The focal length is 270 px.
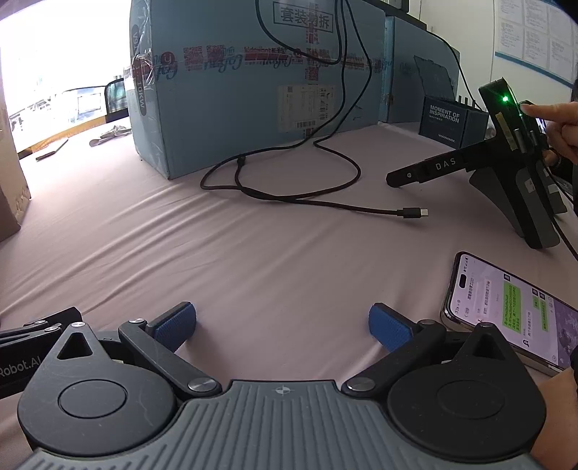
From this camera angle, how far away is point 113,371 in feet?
0.178

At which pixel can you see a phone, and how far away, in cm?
(506,307), 13.5 cm

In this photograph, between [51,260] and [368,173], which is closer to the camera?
[51,260]

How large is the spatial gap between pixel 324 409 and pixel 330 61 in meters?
0.472

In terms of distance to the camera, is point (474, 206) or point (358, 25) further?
point (358, 25)

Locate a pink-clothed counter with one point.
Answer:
(253, 253)

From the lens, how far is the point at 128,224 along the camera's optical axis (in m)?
0.231

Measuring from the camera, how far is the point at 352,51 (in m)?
0.391

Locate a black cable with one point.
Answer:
(289, 197)

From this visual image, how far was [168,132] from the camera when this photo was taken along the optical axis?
0.895ft

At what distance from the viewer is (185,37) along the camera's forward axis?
22.2 cm

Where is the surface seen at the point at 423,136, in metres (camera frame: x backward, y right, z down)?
(-0.507, 0.317, -0.232)

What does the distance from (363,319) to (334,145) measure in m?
0.322

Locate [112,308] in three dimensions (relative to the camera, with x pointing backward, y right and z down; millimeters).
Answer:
(-152, -113, 45)

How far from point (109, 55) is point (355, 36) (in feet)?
11.508

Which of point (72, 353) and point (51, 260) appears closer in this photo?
point (72, 353)

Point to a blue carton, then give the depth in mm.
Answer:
[253, 90], 319 mm

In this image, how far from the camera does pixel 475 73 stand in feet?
4.443

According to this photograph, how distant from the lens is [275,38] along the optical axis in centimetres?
29.3

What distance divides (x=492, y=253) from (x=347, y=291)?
161 mm

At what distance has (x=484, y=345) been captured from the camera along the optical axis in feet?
0.223
